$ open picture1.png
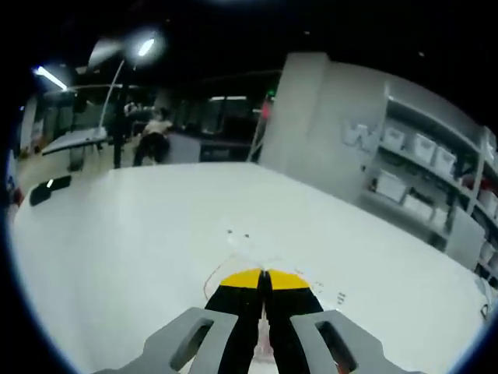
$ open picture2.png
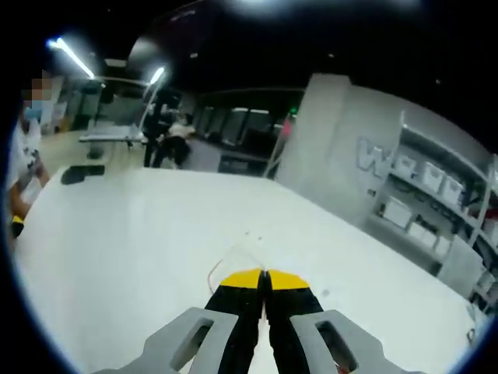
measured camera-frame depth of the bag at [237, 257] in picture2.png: 0.31 metres
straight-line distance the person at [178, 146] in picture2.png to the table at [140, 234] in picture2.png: 2.71 metres
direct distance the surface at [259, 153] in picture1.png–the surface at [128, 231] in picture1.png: 2.66 metres
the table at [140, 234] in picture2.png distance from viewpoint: 0.25 metres
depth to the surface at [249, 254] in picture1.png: 0.27 metres
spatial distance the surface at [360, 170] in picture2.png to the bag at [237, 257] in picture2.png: 2.48 metres
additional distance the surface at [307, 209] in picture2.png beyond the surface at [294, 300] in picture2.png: 0.67 metres
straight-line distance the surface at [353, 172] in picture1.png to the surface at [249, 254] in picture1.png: 2.36 metres
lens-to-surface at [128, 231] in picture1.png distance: 0.22 metres
